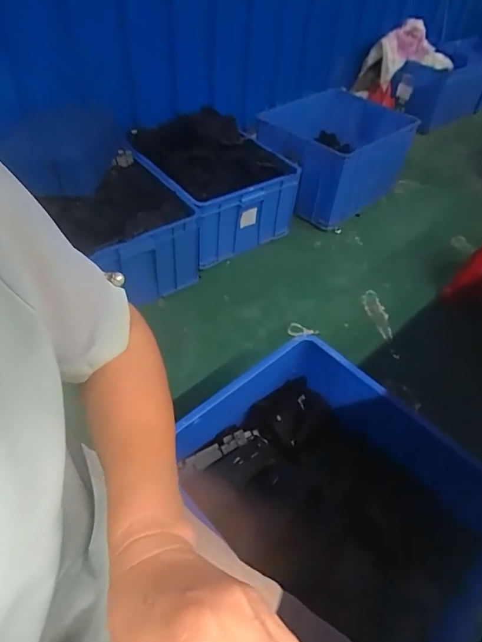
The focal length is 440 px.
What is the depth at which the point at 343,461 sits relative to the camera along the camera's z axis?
0.97 meters

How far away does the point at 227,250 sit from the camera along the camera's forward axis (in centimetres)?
162.8

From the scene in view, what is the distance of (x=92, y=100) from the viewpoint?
159.0 cm

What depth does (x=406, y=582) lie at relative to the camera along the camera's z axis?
84.8cm

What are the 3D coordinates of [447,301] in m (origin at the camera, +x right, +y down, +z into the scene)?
(0.720, -0.069, 1.519)

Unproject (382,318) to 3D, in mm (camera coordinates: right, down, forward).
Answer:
(492, -7, 1511)

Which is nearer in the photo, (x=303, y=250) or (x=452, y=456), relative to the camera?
(x=452, y=456)

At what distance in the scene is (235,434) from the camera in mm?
970

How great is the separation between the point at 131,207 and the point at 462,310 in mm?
1131

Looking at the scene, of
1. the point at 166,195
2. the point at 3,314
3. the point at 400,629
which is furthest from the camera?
the point at 166,195

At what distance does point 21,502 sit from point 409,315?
149.5cm

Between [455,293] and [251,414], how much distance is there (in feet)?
3.04

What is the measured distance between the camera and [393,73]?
2.22 meters

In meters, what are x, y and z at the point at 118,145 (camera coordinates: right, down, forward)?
(-0.411, -0.587, 1.458)

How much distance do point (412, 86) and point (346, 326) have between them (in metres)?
1.59

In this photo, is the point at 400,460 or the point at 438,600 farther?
the point at 400,460

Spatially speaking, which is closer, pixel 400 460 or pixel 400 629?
pixel 400 629

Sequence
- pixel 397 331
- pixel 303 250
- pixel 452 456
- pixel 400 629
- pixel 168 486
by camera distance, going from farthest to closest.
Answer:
pixel 303 250 → pixel 397 331 → pixel 452 456 → pixel 400 629 → pixel 168 486

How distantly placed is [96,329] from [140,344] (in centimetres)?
6.1

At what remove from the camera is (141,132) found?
4.940 feet

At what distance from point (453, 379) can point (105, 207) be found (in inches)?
44.94

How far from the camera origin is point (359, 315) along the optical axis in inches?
59.74

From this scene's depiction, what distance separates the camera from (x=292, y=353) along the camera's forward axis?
1.03 m
